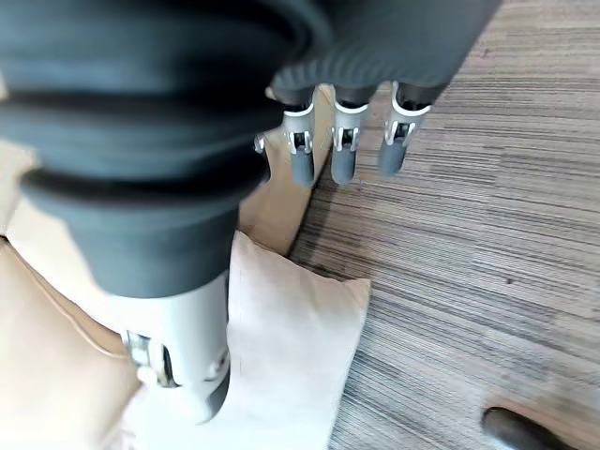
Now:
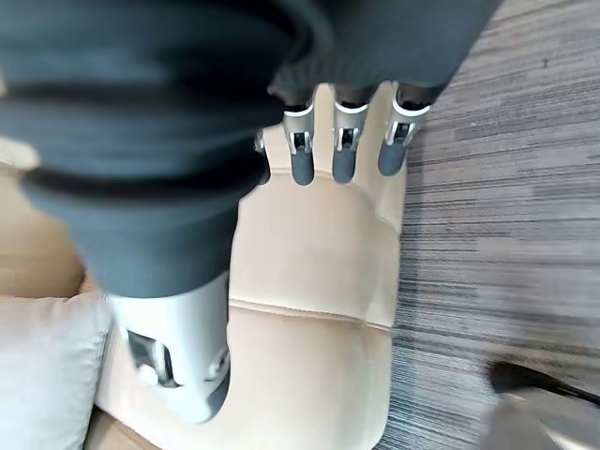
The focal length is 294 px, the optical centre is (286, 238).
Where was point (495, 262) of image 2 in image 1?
[374, 223]
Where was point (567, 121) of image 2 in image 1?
[472, 114]
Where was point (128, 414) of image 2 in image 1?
[30, 260]
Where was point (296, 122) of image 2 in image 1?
on the gripper
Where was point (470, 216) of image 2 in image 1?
[369, 182]
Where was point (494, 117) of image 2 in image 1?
hidden
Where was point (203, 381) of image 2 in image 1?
on the gripper
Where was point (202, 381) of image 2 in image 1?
on the gripper
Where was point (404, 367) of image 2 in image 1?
hidden
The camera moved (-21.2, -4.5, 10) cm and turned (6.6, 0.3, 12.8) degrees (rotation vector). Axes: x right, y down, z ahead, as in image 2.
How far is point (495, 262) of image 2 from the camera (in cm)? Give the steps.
Same point in image 1: (374, 223)
Lens distortion: small
Corrected for the turn = (374, 223) rotated by (-6.6, -0.3, -12.8) degrees = (370, 238)
Disparity in x = 370 - 495 = -125 px
Pixels from centre = 370 - 286 = 84 px
Depth = (focal length · move right - pixels from centre · move ahead) / disparity = (294 · (-21.2) - 84 · 10) / (-125) = (-6232.8 - 840) / (-125) = -7072.8 / (-125) = 56.6 cm
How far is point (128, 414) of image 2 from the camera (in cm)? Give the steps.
Same point in image 1: (30, 260)
Lens distortion: small
Corrected for the turn = (30, 260) rotated by (-6.6, -0.3, -12.8) degrees = (36, 353)
Disparity in x = 36 - 128 = -92 px
Pixels from centre = 36 - 286 = -250 px
Depth = (focal length · move right - pixels from centre · move ahead) / disparity = (294 · (-21.2) - (-250) · 10) / (-92) = (-6232.8 - (-2500)) / (-92) = -3732.8 / (-92) = 40.6 cm
